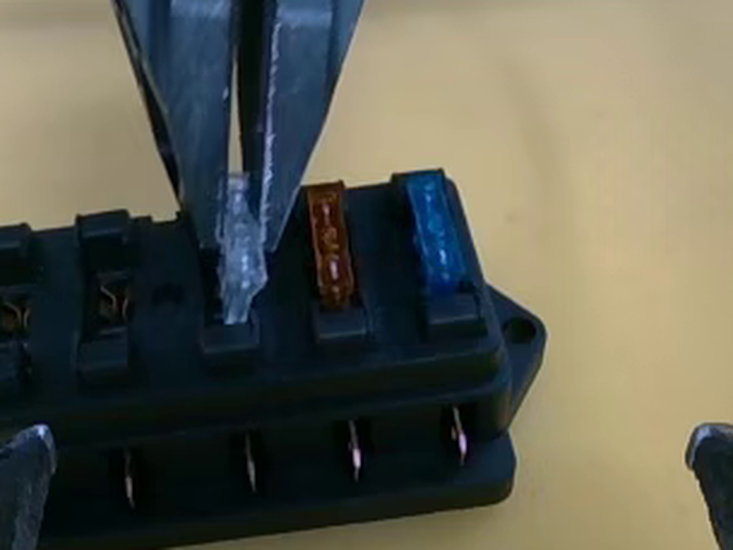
Prompt: Give me the depth of the pale grey fuse at x=241, y=238. (in cm) Format: JSON
Response: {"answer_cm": 12.4}

Prompt: Give me the depth of point x=561, y=169. (in cm) Format: JSON
Response: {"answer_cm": 18.5}

Prompt: Give me the depth of point x=82, y=373. (in cm) Format: JSON
Response: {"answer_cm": 12.1}

Prompt: Give me the depth of point x=162, y=474. (in cm) Format: JSON
Response: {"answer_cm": 13.0}

Prompt: Give me the depth of point x=364, y=354. (in cm) Format: JSON
Response: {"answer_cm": 12.5}

Prompt: Give me the depth of point x=517, y=421. (in cm) Format: JSON
Response: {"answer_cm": 15.1}

Prompt: Depth to point x=416, y=308, please. (in cm) Format: JSON
Response: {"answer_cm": 13.1}

Prompt: Measure how far the pale grey fuse at x=241, y=238 and point x=561, y=169 are from each other. (in cm) Format: JSON
Response: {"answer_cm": 8.3}

